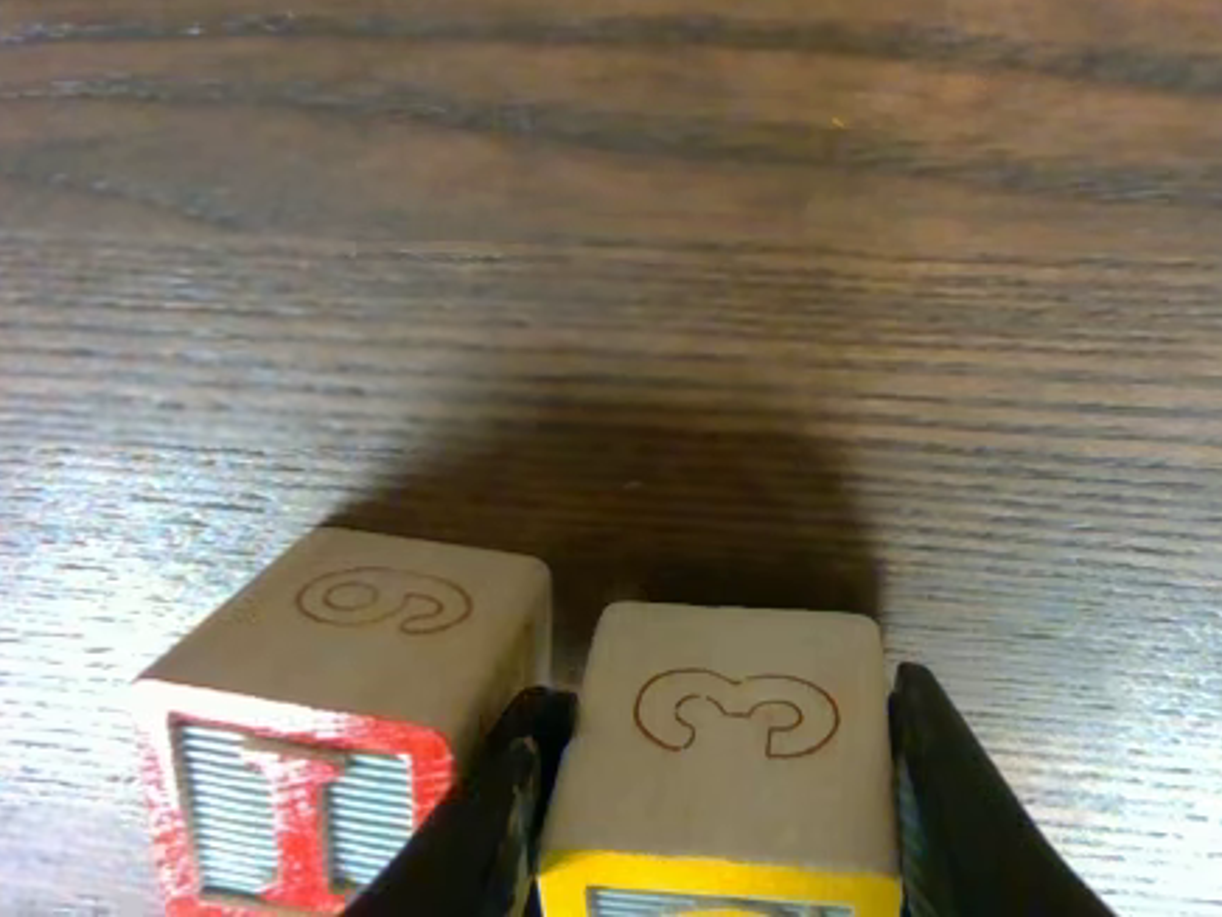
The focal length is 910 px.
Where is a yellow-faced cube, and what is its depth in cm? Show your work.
Position in the image: (724, 814)
Edge pixels: (564, 759), (889, 759)
Size in the image = 889 − 564 = 325 px
Actual size ≈ 2.9 cm
Depth = focal length × actual size / size in the image = 910 × 2.9 / 325 = 8.1 cm
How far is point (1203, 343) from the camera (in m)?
0.087
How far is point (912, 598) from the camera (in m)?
0.100
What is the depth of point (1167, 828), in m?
0.106
